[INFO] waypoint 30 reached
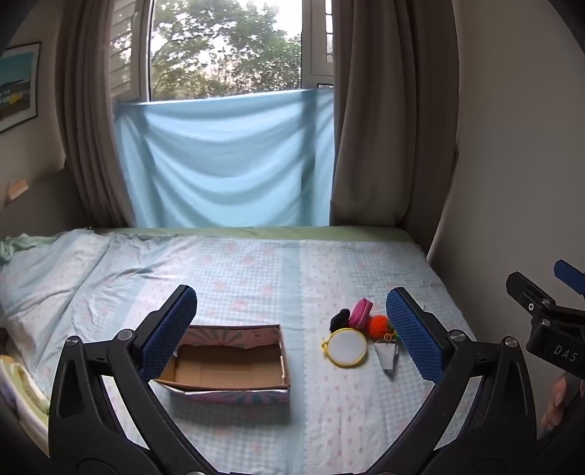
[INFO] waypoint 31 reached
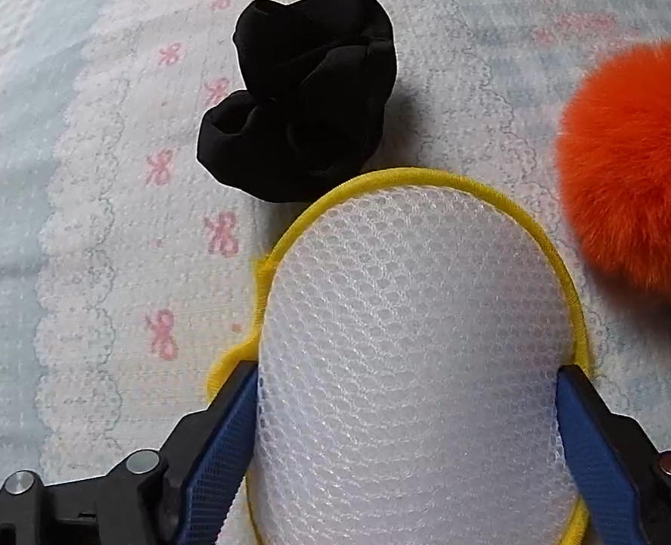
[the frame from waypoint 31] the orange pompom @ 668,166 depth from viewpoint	9 cm
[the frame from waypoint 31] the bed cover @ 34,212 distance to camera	17 cm
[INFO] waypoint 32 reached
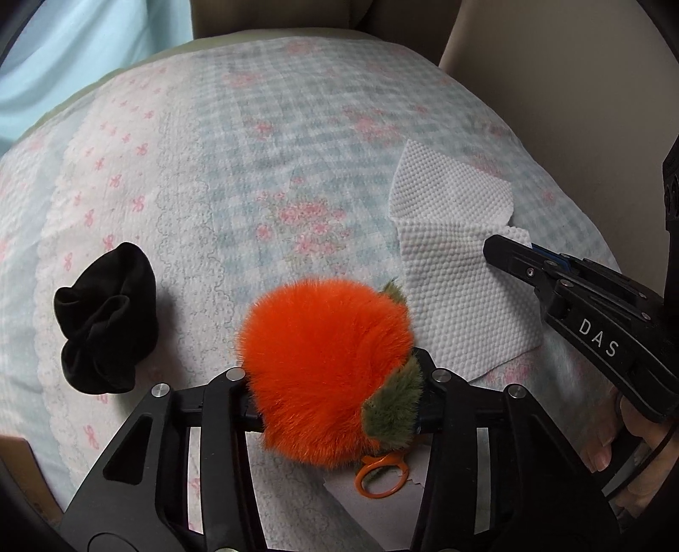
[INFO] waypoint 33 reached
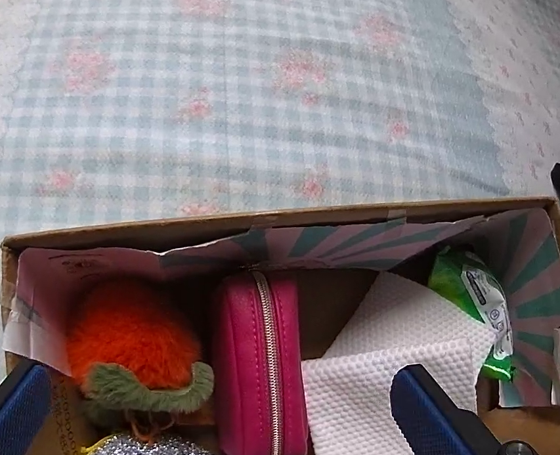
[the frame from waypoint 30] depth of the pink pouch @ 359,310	61 cm
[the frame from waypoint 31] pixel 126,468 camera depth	8 cm
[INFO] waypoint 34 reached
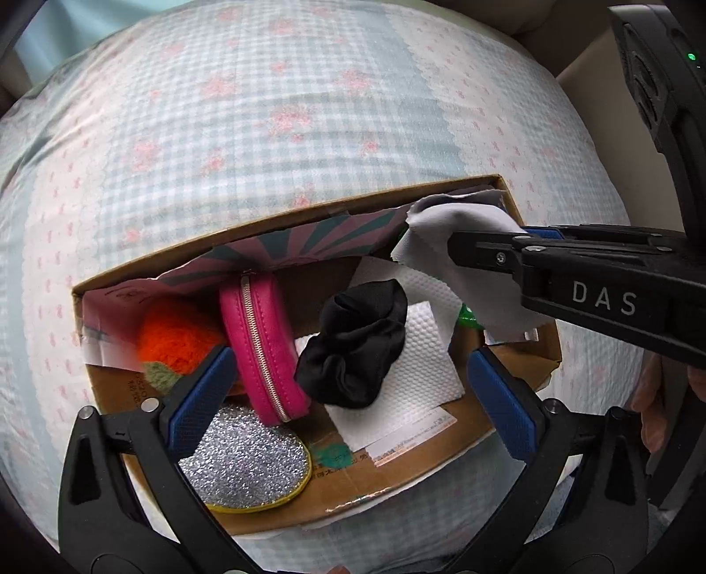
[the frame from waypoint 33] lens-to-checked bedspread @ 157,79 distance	29 cm
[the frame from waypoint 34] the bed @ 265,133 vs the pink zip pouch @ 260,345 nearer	The pink zip pouch
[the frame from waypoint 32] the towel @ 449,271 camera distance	15 cm
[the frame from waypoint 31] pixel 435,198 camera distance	11 cm
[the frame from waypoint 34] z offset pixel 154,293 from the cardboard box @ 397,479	2 cm
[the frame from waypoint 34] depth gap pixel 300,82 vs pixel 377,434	10 cm
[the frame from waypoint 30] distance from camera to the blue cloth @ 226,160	108 cm
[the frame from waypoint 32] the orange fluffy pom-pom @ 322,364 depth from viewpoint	8 cm
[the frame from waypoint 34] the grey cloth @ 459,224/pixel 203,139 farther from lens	Pixel 203,139
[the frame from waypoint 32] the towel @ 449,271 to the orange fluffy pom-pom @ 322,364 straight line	11 cm
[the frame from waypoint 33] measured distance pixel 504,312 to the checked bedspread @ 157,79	31 cm
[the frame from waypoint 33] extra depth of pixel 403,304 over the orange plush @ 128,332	8 cm
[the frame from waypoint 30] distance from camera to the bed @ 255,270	84 cm
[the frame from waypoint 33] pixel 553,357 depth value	23 cm
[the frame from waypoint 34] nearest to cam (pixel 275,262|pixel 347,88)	Pixel 275,262
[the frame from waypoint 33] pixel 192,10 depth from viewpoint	32 cm
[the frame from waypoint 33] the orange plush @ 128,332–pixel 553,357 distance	28 cm
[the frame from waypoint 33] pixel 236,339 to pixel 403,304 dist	12 cm
